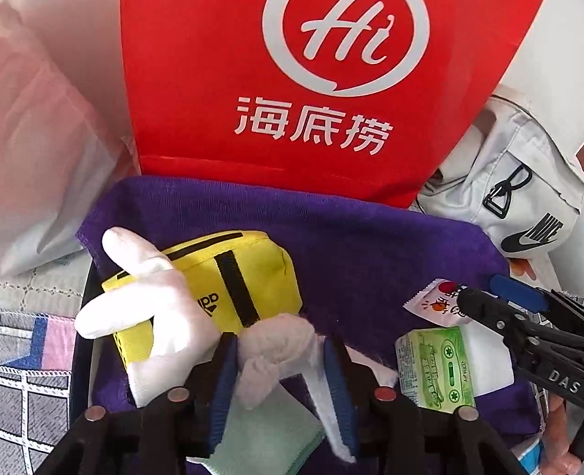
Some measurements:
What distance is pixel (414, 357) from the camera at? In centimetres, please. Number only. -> 16.4
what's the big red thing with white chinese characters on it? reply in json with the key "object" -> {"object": "bag"}
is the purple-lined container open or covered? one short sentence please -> it's open at the top, so you can see what's inside.
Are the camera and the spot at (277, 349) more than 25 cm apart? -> nope
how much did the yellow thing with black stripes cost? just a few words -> can't tell from the photo
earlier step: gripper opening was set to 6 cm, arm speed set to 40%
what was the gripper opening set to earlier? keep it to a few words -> 6 cm
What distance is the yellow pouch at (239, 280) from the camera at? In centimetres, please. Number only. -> 15.3
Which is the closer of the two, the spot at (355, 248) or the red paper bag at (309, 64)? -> red paper bag
